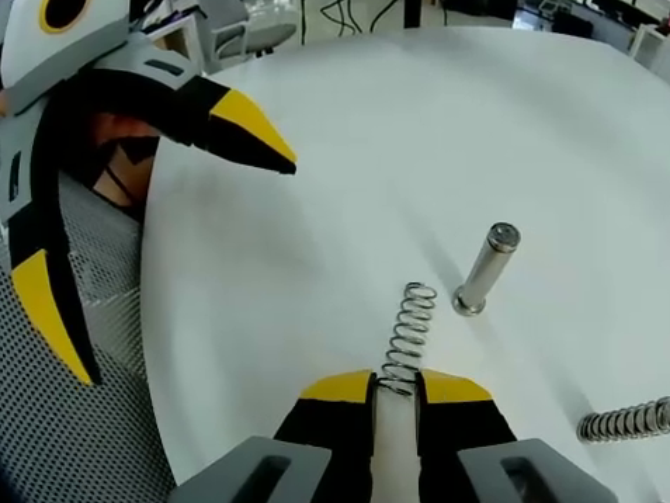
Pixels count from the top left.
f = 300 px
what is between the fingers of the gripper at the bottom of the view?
the lower end of a thin metal spring is between the gripper's fingers.
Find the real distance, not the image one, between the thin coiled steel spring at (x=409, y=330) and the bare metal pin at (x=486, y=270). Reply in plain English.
It comes to 4.9cm.
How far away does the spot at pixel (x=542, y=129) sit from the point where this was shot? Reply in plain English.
About 20.6cm from the camera.
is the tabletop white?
yes, the tabletop is white.
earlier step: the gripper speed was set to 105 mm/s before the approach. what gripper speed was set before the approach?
105 mm/s
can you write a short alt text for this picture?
robot grippers with yellow and black fingers work over a white table holding metal springs and a pin.
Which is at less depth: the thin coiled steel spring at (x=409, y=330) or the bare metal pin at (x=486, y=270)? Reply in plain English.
The bare metal pin, I think.
